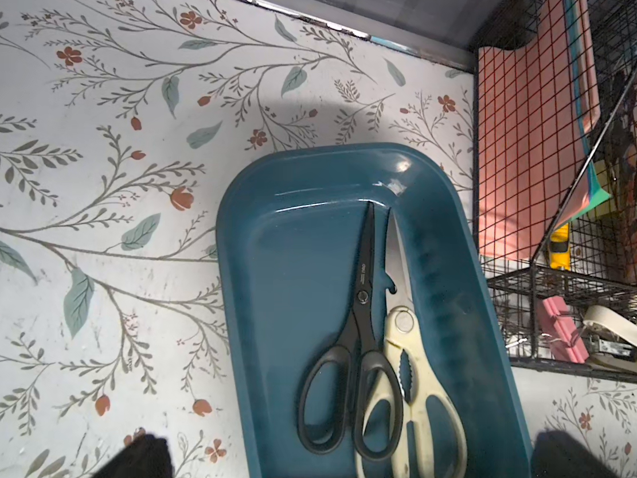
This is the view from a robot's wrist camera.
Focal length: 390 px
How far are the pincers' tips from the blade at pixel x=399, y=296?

20.9 cm

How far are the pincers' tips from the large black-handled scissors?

18.6 cm

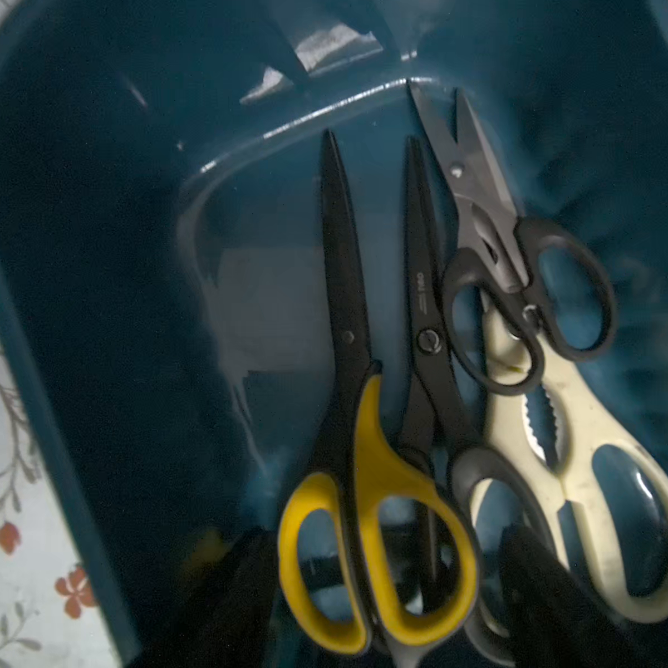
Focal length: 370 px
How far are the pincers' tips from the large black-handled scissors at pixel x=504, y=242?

10.2 cm

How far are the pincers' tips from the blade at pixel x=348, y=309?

7.3 cm

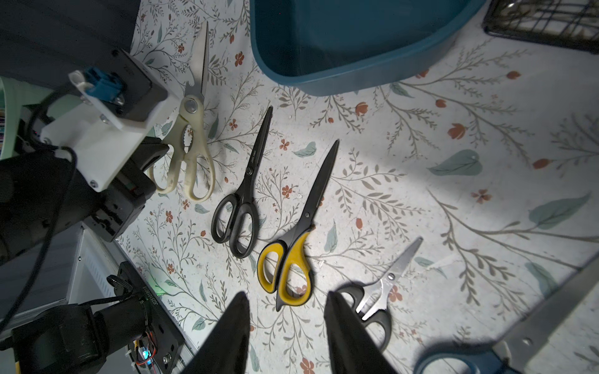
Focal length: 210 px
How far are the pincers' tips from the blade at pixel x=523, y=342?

17.3 cm

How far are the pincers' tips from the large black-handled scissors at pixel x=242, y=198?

18.0 cm

